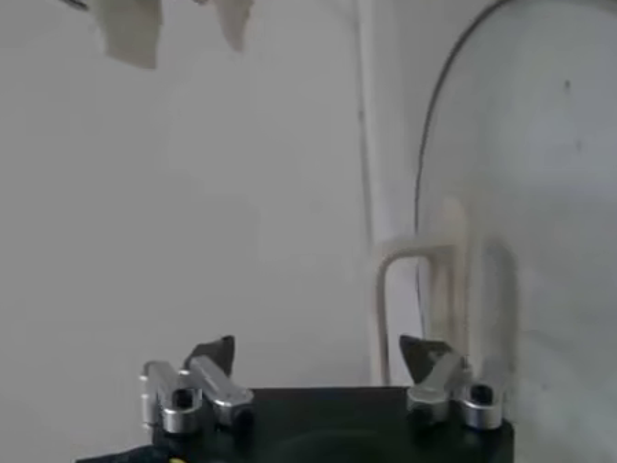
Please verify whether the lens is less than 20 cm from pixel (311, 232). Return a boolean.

false

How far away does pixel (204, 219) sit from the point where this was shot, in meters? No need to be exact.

0.58 m

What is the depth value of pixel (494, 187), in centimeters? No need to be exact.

23 cm

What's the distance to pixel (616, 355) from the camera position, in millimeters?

154 mm

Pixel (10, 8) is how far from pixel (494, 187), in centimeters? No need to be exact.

58 cm

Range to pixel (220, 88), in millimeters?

552 mm

